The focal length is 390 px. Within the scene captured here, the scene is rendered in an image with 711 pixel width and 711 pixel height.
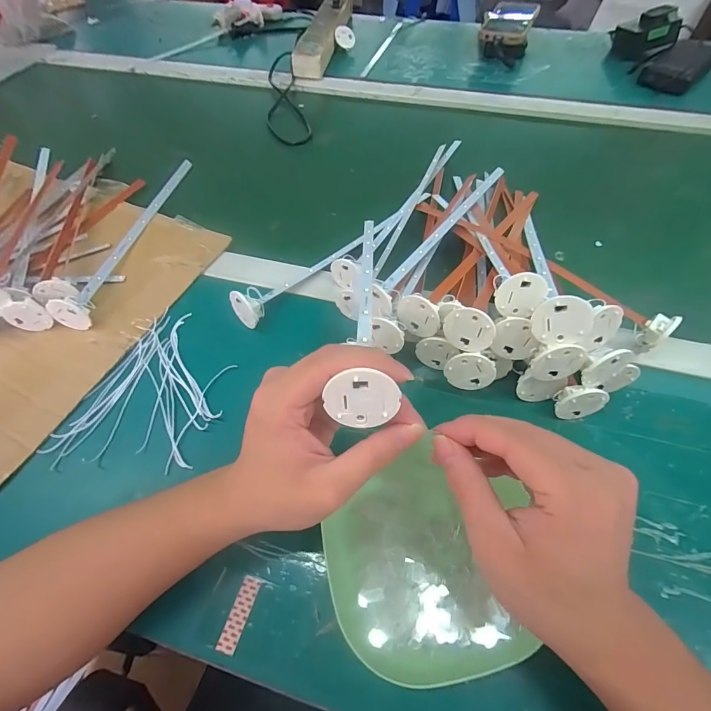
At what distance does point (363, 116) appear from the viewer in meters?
0.617

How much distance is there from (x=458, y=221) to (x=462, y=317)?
180 mm

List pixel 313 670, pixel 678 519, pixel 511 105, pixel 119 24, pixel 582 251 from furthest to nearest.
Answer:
1. pixel 119 24
2. pixel 511 105
3. pixel 582 251
4. pixel 678 519
5. pixel 313 670

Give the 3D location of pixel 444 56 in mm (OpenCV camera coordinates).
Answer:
(166, -554, 721)

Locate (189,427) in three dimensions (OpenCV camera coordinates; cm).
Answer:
(-14.2, 6.2, 33.3)

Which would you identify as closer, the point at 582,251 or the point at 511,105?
the point at 582,251

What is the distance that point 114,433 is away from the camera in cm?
33.3

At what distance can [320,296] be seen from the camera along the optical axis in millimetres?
409

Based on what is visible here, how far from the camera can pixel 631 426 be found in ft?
1.040

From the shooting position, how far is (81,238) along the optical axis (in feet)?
1.499

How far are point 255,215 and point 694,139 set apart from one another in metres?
0.619

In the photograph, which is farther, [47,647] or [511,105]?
[511,105]

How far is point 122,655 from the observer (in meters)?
0.576

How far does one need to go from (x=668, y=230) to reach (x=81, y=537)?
2.081 feet

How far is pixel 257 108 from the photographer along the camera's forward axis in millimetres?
638

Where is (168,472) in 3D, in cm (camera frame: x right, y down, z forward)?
(-15.0, 9.4, 31.3)

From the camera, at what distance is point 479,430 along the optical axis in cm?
19.7

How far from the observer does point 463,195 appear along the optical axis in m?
0.459

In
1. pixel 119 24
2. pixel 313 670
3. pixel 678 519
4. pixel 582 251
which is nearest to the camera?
pixel 313 670

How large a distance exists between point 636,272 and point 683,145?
276 mm

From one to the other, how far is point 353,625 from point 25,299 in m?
0.410

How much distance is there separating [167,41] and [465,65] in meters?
0.605

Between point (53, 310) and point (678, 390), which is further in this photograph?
point (53, 310)
